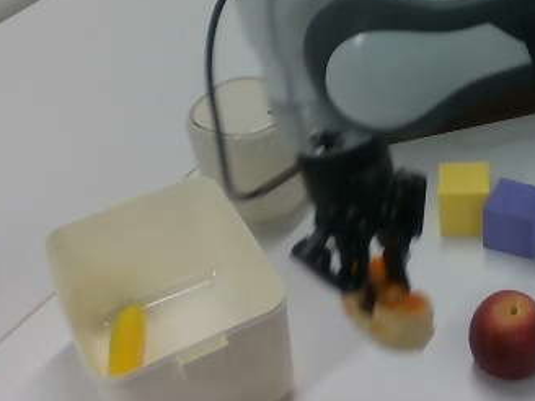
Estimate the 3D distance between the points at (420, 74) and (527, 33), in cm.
6.7
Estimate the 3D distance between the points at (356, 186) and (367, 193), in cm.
1.2
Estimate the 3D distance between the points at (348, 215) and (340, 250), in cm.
4.4
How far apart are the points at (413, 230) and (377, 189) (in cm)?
9.4
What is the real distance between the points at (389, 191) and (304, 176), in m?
0.080
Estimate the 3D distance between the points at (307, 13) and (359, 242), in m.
0.212
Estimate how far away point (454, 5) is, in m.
0.584
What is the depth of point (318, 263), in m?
0.778
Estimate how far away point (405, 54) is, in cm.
58.4
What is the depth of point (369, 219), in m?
0.809
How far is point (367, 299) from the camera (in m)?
0.835
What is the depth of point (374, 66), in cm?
58.7
